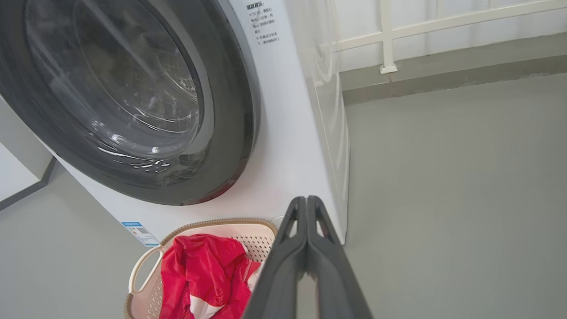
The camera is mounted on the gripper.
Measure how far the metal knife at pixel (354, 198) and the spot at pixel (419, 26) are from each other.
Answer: metal knife not found
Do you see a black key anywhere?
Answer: no
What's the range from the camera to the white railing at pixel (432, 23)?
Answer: 1.152 m
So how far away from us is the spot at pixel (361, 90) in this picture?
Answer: 1.211 m
